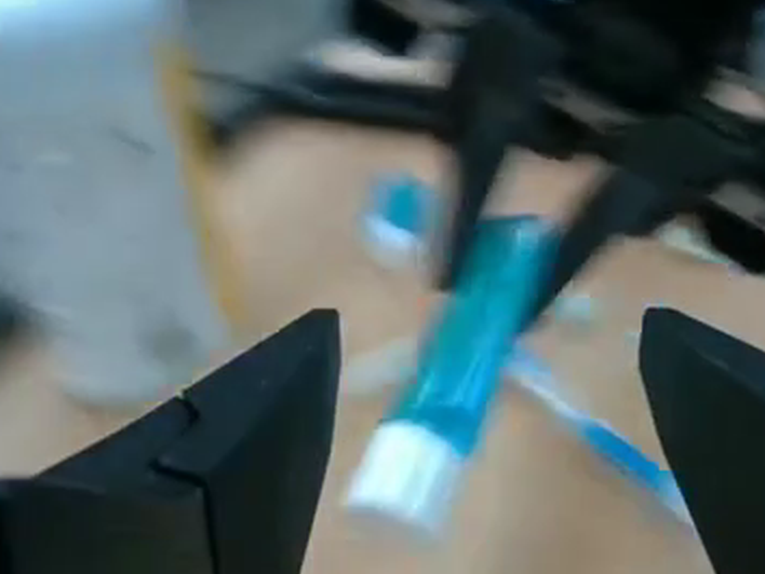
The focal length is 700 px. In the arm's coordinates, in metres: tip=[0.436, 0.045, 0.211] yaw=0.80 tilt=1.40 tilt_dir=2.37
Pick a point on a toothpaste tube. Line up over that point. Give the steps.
Toothpaste tube: pixel (461, 357)
Where the gripper would land: below the picture
Error right in the picture ≈ -0.002 m
Error up in the picture ≈ 0.037 m
Picture right, in the arm's axes = (cos(yaw), sin(yaw)) = (cos(0.80), sin(0.80)) = (0.697, 0.717)
Picture up, in the arm's axes = (-sin(yaw), cos(yaw)) = (-0.717, 0.697)
Move = error right × picture right + error up × picture up = -0.002 × (0.697, 0.717) + 0.037 × (-0.717, 0.697) = (-0.028, 0.024) m
Target = tip + move = (0.436, 0.045) + (-0.028, 0.024) = (0.408, 0.069) m
Length of the move = √((-0.028)² + 0.024²) = 0.037 m
Lined up to begin with (within 0.02 m)? 0.037 ≥ 0.02, so no
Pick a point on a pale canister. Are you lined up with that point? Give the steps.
Pale canister: pixel (52, 162)
Where the gripper would land: below the picture
Error right in the picture ≈ -0.162 m
Error up in the picture ≈ 0.170 m
Picture right, in the arm's axes = (cos(yaw), sin(yaw)) = (cos(0.80), sin(0.80)) = (0.697, 0.717)
Picture up, in the arm's axes = (-sin(yaw), cos(yaw)) = (-0.717, 0.697)
Move = error right × picture right + error up × picture up = -0.162 × (0.697, 0.717) + 0.170 × (-0.717, 0.697) = (-0.235, 0.002) m
Target = tip + move = (0.436, 0.045) + (-0.235, 0.002) = (0.201, 0.047) m
Length of the move = √((-0.235)² + 0.002²) = 0.235 m
Lined up (within 0.02 m)? 0.235 ≥ 0.02, so no
